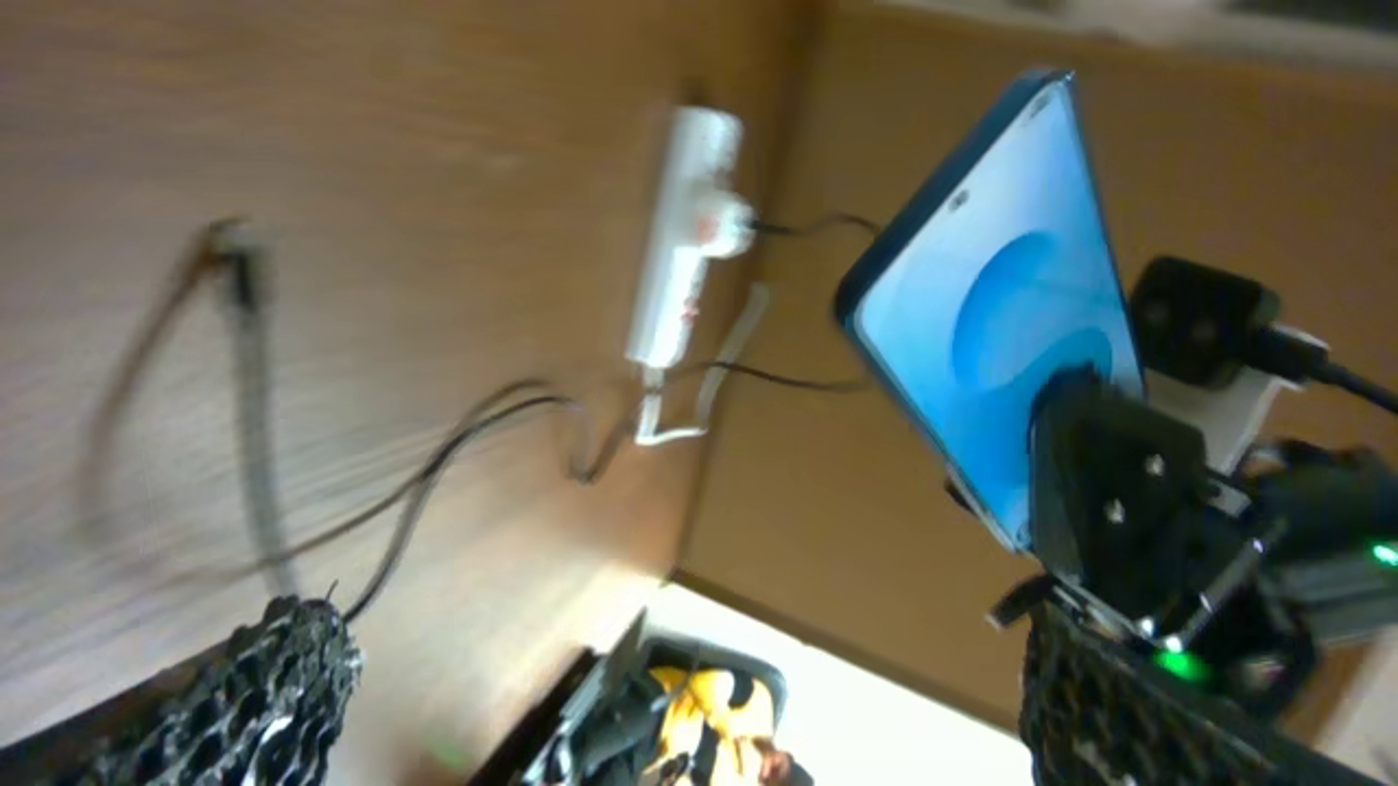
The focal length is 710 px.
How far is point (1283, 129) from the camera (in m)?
0.74
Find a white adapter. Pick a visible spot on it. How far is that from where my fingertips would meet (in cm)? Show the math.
Where the fingertips would meet: at (692, 645), depth ≈ 9.5 cm
White adapter: at (702, 230), depth ≈ 53.9 cm
Ahead = object depth − fingertip depth = 53.9 − 9.5 = 44.4 cm
Right of the fingertips ≈ 0.3 cm
Down from the fingertips ≈ -15.8 cm
Total distance = √(ahead² + right² + down²) = √(44.4² + 0.3² + (-15.8)²) = 47.1 cm
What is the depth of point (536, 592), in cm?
55.4
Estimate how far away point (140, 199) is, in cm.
19.3
